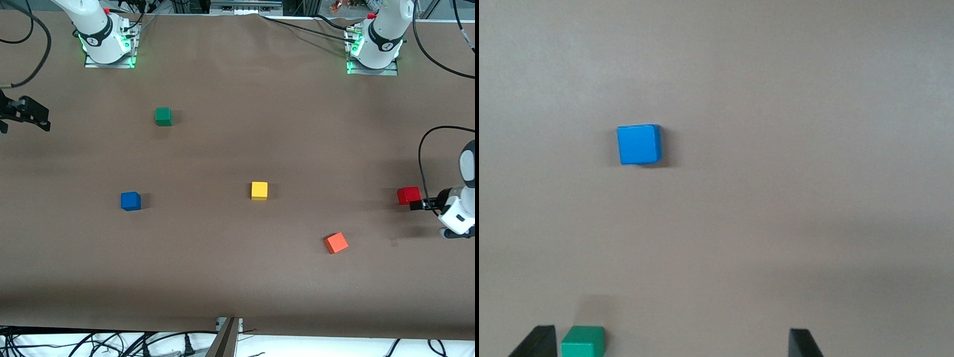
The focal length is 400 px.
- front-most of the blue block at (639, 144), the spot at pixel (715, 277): the blue block at (639, 144)
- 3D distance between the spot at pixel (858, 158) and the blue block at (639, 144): 30 centimetres
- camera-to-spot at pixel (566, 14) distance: 54 centimetres
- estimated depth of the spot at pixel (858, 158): 56 centimetres
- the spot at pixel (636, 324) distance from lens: 60 centimetres
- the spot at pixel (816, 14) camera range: 54 centimetres
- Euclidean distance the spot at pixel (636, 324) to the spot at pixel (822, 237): 31 centimetres
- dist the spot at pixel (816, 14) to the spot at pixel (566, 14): 34 centimetres
